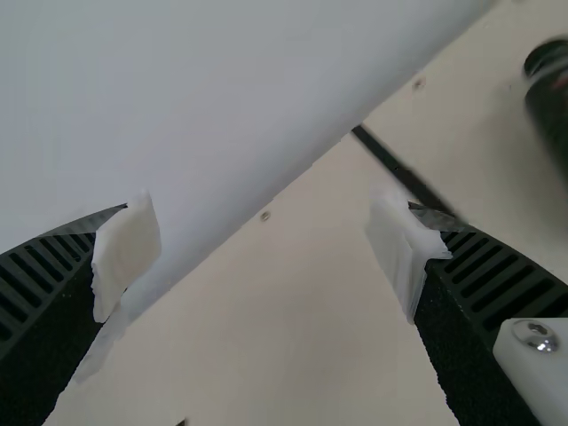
Prompt: Could you figure out which of the coffee bottle at [554, 102] and pixel [243, 184] is farther away?
A) the coffee bottle at [554, 102] B) pixel [243, 184]
Response: B) pixel [243, 184]

Prompt: Pixel [346, 153] nearer to the lens than pixel [351, 311]?
A) Yes B) No
Response: B) No

Prompt: Estimate depth: pixel [180, 89].
A) 8.2 centimetres B) 24.3 centimetres C) 41.7 centimetres D) 14.2 centimetres
Response: C) 41.7 centimetres

Prompt: Work out how far pixel [196, 221] is from the camera's viewpoint.
A) 23.8 centimetres B) 80.3 centimetres C) 35.7 centimetres D) 53.6 centimetres
Response: D) 53.6 centimetres

Prompt: At what distance from the camera does pixel [378, 350] appear?
A) 29.9 centimetres B) 63.8 centimetres C) 289.8 centimetres D) 136.0 centimetres
Response: A) 29.9 centimetres

Prompt: How far apart are pixel [264, 262] and the coffee bottle at [554, 102] in real space, point to point?
A) 55.2 centimetres B) 32.3 centimetres
Response: B) 32.3 centimetres

Prompt: For this image, determine the depth of pixel [264, 262].
A) 132.9 centimetres B) 43.8 centimetres C) 76.3 centimetres
Response: B) 43.8 centimetres

